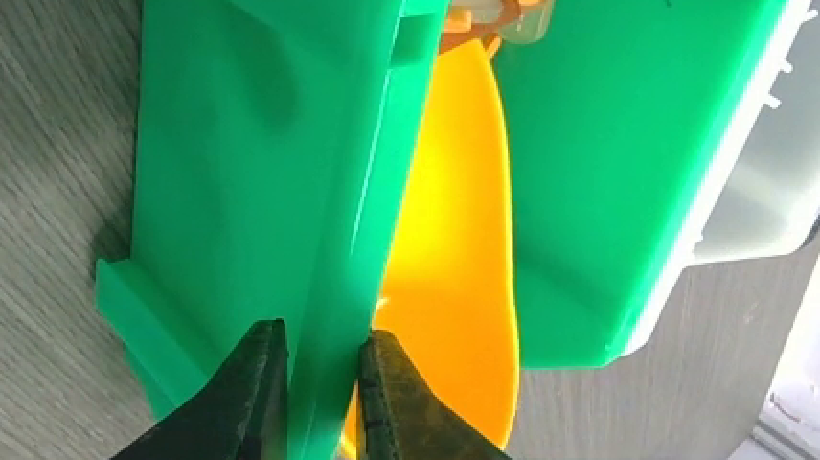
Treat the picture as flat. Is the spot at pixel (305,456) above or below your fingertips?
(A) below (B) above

A

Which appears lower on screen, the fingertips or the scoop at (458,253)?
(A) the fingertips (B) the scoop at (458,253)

A

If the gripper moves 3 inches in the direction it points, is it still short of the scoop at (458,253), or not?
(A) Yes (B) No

B

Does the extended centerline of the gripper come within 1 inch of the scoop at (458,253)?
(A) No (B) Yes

A

